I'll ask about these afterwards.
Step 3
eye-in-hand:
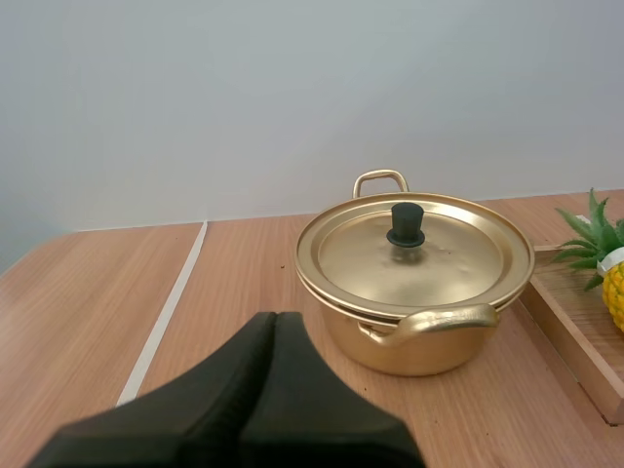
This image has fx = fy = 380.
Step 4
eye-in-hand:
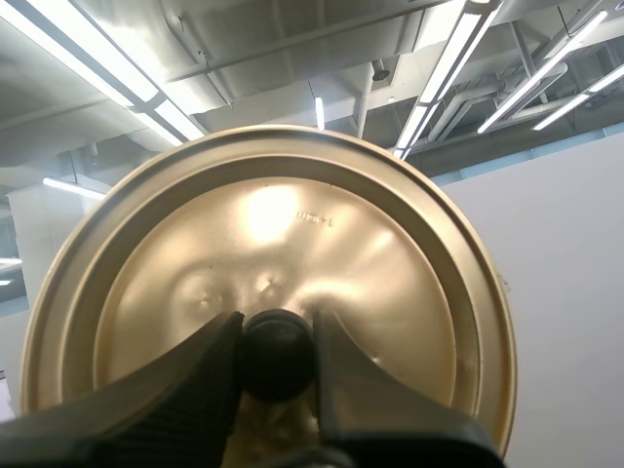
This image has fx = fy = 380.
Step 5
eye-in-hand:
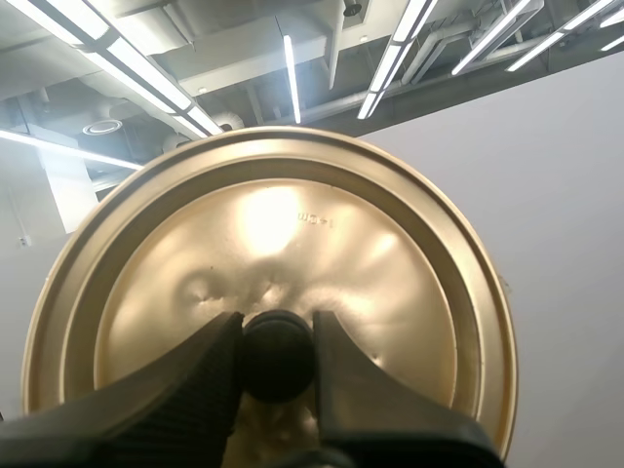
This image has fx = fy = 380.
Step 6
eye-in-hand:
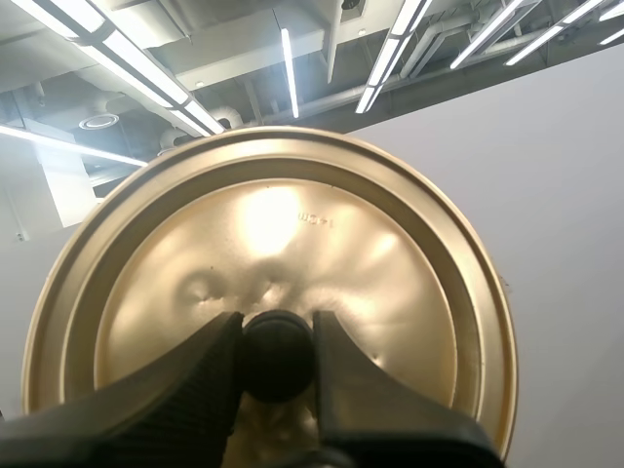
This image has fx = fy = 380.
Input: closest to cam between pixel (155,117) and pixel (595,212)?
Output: Pixel (595,212) is in front.
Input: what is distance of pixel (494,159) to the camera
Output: 527 millimeters or so.
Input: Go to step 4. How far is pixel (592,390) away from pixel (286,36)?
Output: Around 2120 millimeters, point to point.
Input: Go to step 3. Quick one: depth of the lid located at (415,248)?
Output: Looks like 269 millimeters.
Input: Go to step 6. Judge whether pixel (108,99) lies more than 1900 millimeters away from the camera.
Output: Yes
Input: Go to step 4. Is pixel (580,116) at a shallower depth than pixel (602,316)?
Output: No
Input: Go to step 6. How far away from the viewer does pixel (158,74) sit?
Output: The depth is 2508 millimeters.
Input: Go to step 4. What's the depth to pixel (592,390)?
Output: Somewhere near 513 millimeters.
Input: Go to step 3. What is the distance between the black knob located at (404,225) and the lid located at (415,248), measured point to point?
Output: I get 19 millimeters.
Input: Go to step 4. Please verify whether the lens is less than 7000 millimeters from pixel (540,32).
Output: Yes
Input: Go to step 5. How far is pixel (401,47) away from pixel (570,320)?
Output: Around 3172 millimeters.
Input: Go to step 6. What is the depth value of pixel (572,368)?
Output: 554 millimeters, roughly.
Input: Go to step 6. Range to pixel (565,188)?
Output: It's about 534 millimeters away.
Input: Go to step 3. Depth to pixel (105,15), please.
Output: Looks like 378 millimeters.
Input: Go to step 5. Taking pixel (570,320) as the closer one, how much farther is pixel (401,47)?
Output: I'd say 2658 millimeters.
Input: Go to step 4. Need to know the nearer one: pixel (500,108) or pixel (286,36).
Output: Looks like pixel (286,36).
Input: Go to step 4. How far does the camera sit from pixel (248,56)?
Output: About 2166 millimeters from the camera.
